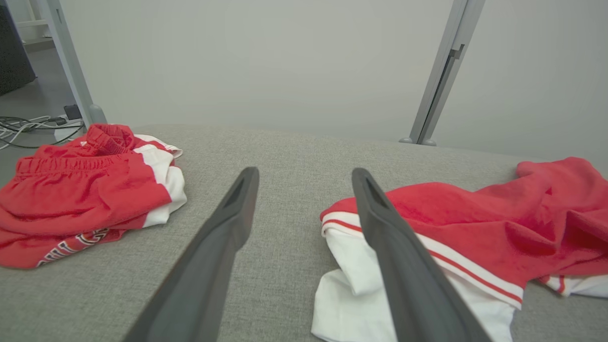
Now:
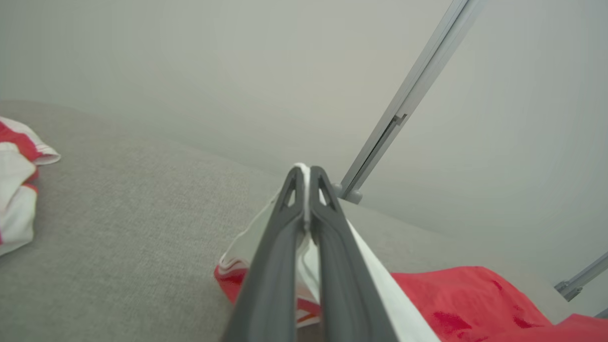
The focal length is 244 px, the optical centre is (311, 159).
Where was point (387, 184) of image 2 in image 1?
[460, 126]
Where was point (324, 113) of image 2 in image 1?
[374, 72]
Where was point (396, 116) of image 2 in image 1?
[452, 50]
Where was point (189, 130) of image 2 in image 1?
[259, 126]
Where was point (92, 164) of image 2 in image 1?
[205, 152]
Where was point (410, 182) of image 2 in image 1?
[485, 117]
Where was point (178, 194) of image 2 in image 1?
[271, 159]
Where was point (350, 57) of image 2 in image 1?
[386, 6]
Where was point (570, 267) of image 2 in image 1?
out of view
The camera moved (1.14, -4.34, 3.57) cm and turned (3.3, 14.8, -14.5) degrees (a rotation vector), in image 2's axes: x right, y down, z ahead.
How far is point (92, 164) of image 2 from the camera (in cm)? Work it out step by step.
In image 1: (205, 152)
Lens distortion: small
Corrected for the turn = (205, 152) rotated by (-3.3, -14.8, 14.5) degrees = (124, 127)
Disparity in y = 127 − 164 = -37 px
Pixels from centre = 127 − 159 = -32 px
Depth = (focal length × move down − pixels from centre × move ahead) / disparity = (244 × (-4.34) − (-32) × 3.57) / (-37) = (-1058.96 − (-114.24)) / (-37) = -944.72 / (-37) = 25.5 cm
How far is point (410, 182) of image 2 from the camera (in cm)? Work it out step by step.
In image 1: (485, 117)
Lens distortion: small
Corrected for the turn = (485, 117) rotated by (-3.3, -14.8, 14.5) degrees = (406, 167)
Disparity in y = 167 − 182 = -15 px
Pixels from centre = 167 − 159 = 8 px
Depth = (focal length × move down − pixels from centre × move ahead) / disparity = (244 × (-4.34) − 8 × 3.57) / (-15) = (-1058.96 − 28.56) / (-15) = -1087.52 / (-15) = 72.5 cm
